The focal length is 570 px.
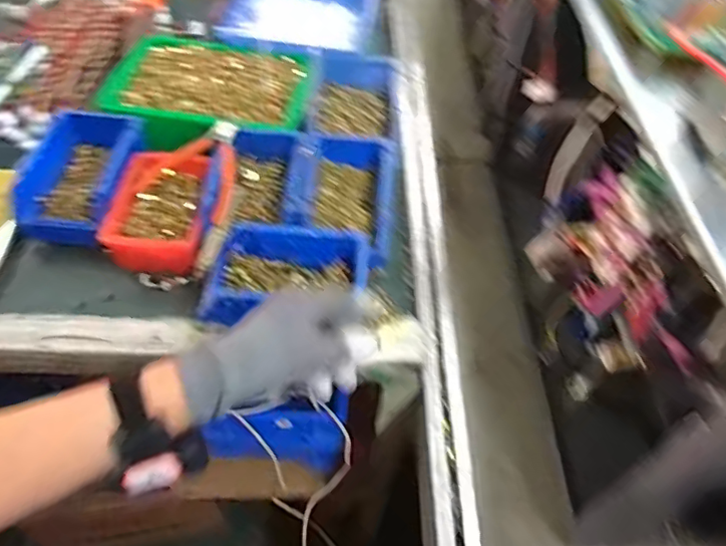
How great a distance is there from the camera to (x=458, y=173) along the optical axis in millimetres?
790

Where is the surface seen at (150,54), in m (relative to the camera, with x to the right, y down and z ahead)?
(-0.292, -0.300, 0.789)

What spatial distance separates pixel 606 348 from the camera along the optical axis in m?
0.568

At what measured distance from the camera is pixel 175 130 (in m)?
0.699

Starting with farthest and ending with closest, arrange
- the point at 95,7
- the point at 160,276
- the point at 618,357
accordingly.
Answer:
the point at 95,7 > the point at 160,276 > the point at 618,357

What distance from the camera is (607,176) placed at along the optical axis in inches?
21.17

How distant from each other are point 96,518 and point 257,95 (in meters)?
0.773

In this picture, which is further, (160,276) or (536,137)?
(536,137)

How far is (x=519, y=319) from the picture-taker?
64.8cm

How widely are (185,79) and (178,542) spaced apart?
84.0 centimetres

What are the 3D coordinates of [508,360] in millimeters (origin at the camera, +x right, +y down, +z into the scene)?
(163, 98, 640)

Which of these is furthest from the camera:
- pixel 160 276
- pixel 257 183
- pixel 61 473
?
pixel 257 183

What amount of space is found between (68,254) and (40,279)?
39 millimetres

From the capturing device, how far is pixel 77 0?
3.071ft

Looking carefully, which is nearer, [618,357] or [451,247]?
[618,357]

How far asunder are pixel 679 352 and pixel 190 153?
0.541 metres

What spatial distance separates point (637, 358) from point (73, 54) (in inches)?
33.39

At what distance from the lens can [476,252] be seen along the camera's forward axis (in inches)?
27.40

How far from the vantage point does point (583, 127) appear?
580 millimetres

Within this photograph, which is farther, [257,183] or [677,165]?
[257,183]

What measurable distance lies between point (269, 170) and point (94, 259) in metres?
0.223

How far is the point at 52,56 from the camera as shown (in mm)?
806

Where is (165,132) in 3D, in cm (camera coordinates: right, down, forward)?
(-23.9, -16.9, 69.4)
